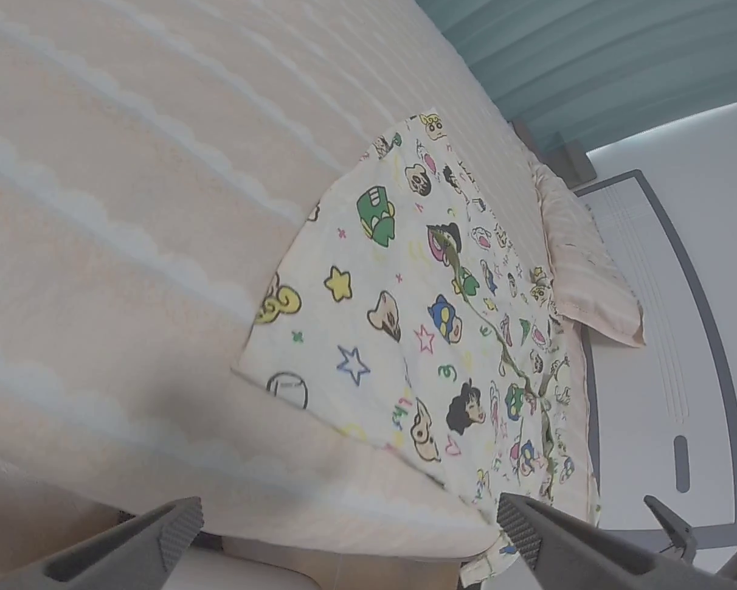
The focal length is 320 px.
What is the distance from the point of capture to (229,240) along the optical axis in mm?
165

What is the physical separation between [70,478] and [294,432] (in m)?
0.115

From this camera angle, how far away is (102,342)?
0.104 m

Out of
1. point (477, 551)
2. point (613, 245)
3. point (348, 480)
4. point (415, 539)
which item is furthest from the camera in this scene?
point (613, 245)

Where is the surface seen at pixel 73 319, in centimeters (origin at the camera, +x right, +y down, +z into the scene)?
(-12.1, 0.5, 9.8)

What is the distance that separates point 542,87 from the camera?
1.338 m

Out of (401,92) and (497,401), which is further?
(401,92)

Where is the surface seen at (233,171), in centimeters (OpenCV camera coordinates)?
(-8.1, -7.9, 18.2)

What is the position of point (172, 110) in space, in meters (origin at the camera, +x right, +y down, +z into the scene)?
(-0.116, -0.118, 0.162)

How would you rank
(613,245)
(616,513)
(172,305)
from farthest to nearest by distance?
(613,245) > (616,513) > (172,305)

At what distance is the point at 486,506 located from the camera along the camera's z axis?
27.1 centimetres

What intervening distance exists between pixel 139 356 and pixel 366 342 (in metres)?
0.130

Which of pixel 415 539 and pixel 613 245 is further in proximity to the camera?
pixel 613 245

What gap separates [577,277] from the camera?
30.72 inches

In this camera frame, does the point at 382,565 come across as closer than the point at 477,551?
No

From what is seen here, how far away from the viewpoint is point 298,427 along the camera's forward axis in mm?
158

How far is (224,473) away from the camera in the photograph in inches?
4.97

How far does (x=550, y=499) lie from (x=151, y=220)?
57.7cm

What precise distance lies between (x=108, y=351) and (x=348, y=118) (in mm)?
286

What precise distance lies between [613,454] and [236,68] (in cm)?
114.7

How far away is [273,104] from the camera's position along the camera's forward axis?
0.745 ft

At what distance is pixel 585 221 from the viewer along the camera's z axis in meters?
1.091

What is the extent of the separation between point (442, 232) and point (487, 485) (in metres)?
0.277
